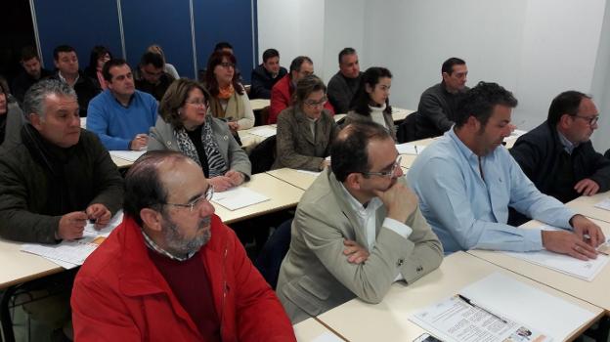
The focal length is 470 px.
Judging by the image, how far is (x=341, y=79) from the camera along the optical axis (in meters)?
5.61

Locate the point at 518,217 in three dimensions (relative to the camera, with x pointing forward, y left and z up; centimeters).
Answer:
(277, -125, -27)

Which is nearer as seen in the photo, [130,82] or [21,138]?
[21,138]

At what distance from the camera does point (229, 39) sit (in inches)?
292

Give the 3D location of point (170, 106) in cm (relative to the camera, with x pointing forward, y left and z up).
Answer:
(291, 83, 40)

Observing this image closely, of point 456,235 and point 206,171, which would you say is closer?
point 456,235

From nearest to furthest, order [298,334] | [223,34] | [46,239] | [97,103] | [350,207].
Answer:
[298,334] < [350,207] < [46,239] < [97,103] < [223,34]

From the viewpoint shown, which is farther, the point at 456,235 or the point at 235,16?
the point at 235,16

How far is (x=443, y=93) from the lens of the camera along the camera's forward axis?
488cm

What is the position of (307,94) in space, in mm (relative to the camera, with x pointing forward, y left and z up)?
(3332, -17, 542)

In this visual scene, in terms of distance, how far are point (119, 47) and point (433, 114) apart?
4398 mm

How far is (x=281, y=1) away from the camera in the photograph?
7410 mm

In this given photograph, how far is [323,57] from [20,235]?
547 centimetres

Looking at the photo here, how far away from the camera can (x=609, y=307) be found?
61.1 inches

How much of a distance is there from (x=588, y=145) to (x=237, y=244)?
8.02 ft

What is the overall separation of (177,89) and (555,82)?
4.09 m

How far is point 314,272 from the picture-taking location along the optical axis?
5.60 ft

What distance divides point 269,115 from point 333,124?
1.73m

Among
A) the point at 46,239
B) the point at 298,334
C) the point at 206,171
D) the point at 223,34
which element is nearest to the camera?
the point at 298,334

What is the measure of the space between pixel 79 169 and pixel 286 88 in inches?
119

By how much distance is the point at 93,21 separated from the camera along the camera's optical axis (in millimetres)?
6227

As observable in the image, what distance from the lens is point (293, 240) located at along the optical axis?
1.74m

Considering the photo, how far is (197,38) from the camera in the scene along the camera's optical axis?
709 centimetres
